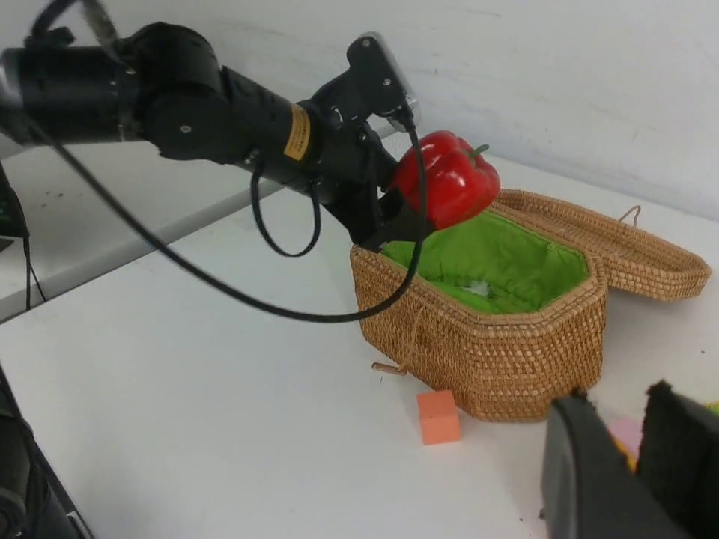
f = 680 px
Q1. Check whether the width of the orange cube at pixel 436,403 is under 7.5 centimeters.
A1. Yes

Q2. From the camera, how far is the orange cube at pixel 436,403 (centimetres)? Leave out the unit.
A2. 64.6

